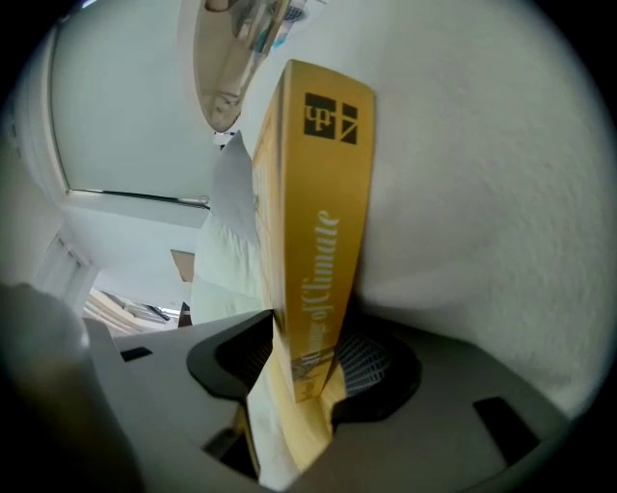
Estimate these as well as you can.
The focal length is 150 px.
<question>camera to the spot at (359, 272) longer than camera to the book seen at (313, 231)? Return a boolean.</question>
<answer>true</answer>
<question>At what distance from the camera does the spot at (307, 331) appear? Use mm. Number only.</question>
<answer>69</answer>
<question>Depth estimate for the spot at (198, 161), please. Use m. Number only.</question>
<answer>0.827</answer>
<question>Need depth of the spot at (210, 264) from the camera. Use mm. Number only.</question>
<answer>412</answer>
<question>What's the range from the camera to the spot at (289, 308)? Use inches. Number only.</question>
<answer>2.4</answer>
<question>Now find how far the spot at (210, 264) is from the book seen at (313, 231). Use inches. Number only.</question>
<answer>18.8</answer>
